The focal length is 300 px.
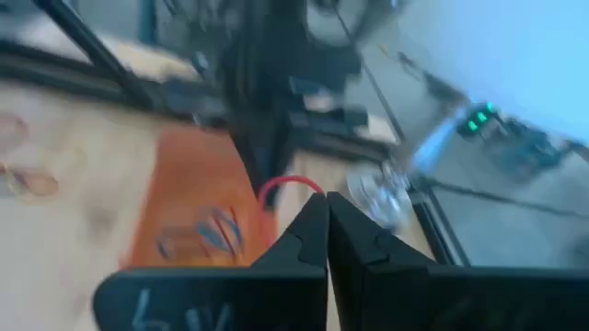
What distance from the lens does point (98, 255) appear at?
30.9 cm

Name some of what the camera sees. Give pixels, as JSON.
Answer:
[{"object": "thin red band", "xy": [287, 187]}]

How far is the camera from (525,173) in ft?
11.32

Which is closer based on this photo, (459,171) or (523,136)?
(459,171)

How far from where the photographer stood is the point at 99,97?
1.459 ft

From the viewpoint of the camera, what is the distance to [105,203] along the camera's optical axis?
1.141ft

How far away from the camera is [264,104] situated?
0.23 m

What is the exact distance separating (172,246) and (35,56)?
35.9 cm

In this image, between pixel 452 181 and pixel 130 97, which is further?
pixel 452 181

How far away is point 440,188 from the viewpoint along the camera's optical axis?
255.6 centimetres

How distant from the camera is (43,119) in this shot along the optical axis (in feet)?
1.28

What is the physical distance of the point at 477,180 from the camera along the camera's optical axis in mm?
2880

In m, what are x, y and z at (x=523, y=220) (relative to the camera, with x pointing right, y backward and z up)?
(2.106, -2.732, -0.503)

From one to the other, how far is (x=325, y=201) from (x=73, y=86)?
0.49 metres

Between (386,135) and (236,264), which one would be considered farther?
(386,135)

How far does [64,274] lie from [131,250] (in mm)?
59

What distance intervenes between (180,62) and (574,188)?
409.9 centimetres

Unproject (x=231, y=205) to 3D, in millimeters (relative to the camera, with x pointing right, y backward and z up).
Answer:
(-87, -412, -55)
